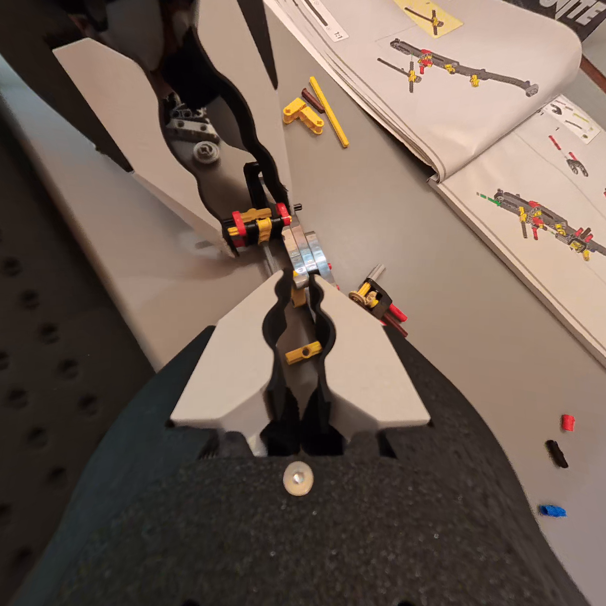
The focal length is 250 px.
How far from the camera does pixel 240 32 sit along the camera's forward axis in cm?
11.2

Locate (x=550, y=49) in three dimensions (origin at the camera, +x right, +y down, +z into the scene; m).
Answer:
(0.220, -0.225, 0.226)

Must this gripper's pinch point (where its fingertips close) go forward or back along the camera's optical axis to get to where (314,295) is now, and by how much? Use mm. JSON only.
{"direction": "back", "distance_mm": 29}

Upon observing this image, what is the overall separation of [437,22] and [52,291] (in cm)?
39.9

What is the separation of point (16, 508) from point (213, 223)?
6.23 inches

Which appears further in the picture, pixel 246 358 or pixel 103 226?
pixel 103 226

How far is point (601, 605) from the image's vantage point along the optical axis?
153mm

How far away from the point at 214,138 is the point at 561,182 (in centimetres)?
29.6

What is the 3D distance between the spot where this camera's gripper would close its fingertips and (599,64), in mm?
426

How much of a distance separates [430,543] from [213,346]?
7.2 centimetres

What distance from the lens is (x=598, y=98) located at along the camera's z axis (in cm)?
26.5

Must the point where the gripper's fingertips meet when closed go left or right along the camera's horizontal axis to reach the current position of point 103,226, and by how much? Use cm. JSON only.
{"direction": "left", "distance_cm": 13.1}

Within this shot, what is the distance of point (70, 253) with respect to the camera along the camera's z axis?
0.151 meters

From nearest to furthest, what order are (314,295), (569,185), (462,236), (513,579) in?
(513,579)
(314,295)
(462,236)
(569,185)

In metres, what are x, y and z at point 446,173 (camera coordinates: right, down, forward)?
(0.113, -0.103, 0.201)

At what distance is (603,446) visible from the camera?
0.580 feet

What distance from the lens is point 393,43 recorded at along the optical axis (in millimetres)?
240

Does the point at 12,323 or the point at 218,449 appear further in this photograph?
the point at 12,323

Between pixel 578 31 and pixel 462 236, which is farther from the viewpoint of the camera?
pixel 578 31

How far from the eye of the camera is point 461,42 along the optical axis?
0.795 ft

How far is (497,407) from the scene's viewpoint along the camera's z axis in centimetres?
17.4

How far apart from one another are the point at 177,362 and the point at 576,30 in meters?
0.482

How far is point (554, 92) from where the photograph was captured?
23.3 centimetres

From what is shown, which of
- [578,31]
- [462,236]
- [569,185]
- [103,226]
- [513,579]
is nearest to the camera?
[513,579]

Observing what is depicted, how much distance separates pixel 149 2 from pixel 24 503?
218mm

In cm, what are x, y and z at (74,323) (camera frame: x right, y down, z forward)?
(-12.1, 1.1, 13.5)

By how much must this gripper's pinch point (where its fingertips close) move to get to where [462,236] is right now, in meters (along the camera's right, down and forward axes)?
(0.129, -0.038, 0.052)
